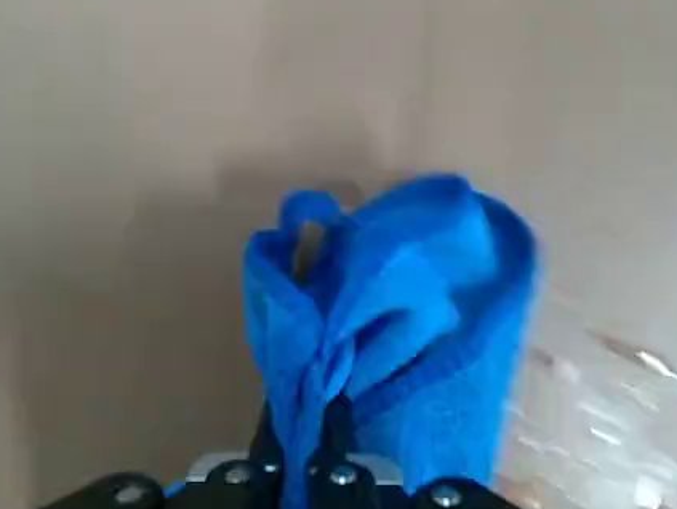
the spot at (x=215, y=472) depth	4.4 inches.
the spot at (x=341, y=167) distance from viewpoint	6.8 inches.
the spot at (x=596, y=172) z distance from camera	7.4 inches.
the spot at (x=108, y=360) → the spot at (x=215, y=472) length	2.8 inches.
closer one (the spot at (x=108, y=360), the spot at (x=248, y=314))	The spot at (x=248, y=314).
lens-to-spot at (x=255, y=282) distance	5.5 inches.
